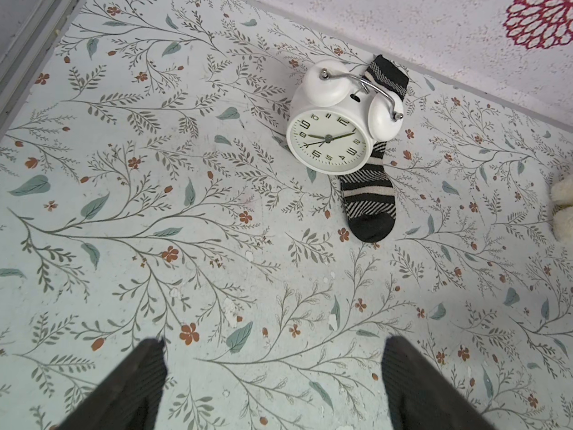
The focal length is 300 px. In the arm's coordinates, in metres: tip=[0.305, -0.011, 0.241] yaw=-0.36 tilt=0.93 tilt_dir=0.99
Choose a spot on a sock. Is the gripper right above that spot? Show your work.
Sock: at (367, 187)
Where the gripper would land: (212, 338)
Error right in the picture ≈ 0.188 m
Error up in the picture ≈ 0.170 m
Picture right, in the arm's axes = (cos(yaw), sin(yaw)) = (cos(-0.36), sin(-0.36)) = (0.936, -0.352)
Picture up, in the arm's axes = (-sin(yaw), cos(yaw)) = (0.352, 0.936)
Move = error right × picture right + error up × picture up = 0.188 × (0.936, -0.352) + 0.170 × (0.352, 0.936) = (0.236, 0.093) m
Target = tip + move = (0.305, -0.011) + (0.236, 0.093) = (0.541, 0.082) m
Length of the move = √(0.236² + 0.093²) = 0.254 m
Lined up (within 0.02 m)? 0.254 ≥ 0.02, so no
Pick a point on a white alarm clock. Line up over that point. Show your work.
White alarm clock: at (346, 113)
Where the gripper would land: (212, 338)
Error right in the picture ≈ 0.105 m
Error up in the picture ≈ 0.193 m
Picture right, in the arm's axes = (cos(yaw), sin(yaw)) = (cos(-0.36), sin(-0.36)) = (0.936, -0.352)
Picture up, in the arm's axes = (-sin(yaw), cos(yaw)) = (0.352, 0.936)
Move = error right × picture right + error up × picture up = 0.105 × (0.936, -0.352) + 0.193 × (0.352, 0.936) = (0.166, 0.144) m
Target = tip + move = (0.305, -0.011) + (0.166, 0.144) = (0.471, 0.133) m
Length of the move = √(0.166² + 0.144²) = 0.220 m
Lined up before moving (within 0.02 m)? 0.220 ≥ 0.02, so no
